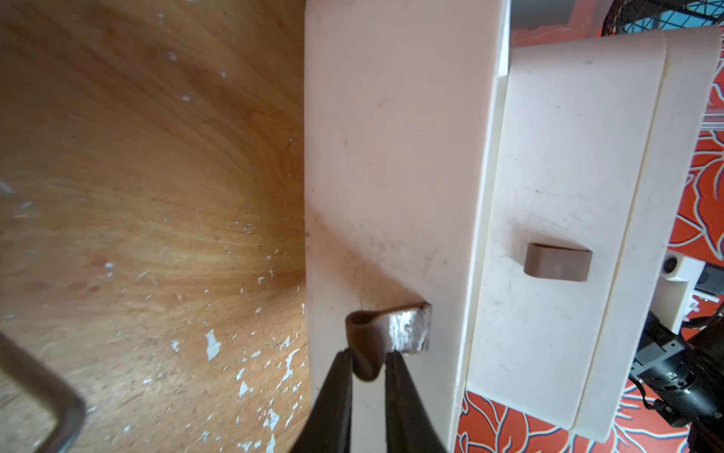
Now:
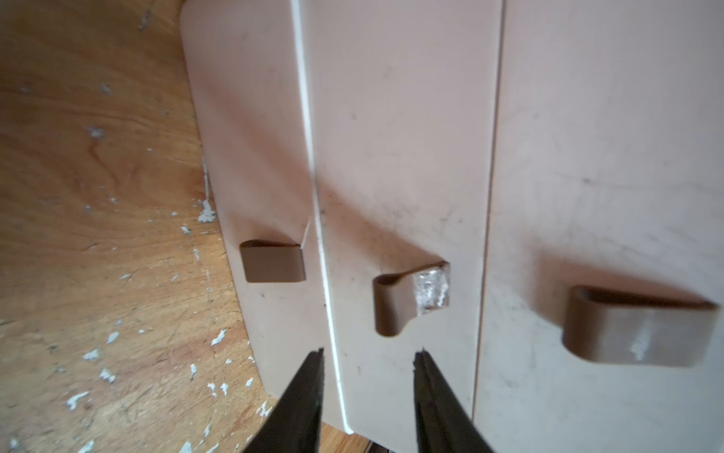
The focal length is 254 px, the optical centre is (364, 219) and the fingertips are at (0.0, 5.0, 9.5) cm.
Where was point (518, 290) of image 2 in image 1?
[503, 245]
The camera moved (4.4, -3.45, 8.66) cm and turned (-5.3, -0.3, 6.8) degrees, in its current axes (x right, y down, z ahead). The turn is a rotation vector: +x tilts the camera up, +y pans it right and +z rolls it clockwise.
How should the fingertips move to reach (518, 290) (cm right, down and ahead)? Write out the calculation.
Same point in image 1: (503, 245)
Lens distortion: small
Corrected for the turn = (503, 245) rotated by (5.3, 0.3, -6.8) degrees = (505, 205)
Disparity in y = 205 − 290 = -85 px
Pixels from centre = 205 − 219 = -14 px
Depth = (focal length × move down − pixels from centre × move ahead) ÷ disparity = (254 × (-3.45) − (-14) × 8.66) ÷ (-85) = (-876.3 − (-121.24)) ÷ (-85) = -755.06 ÷ (-85) = 8.9 cm
Right of the camera ≈ 5.4 cm
Down from the camera ≈ 2.3 cm
Offset = (right, down, depth) − fingertips = (5.4, 2.3, 8.9) − (0.0, 5.0, 9.5) = (5.4, -2.7, -0.6) cm
Is that point where the fingertips would close? no
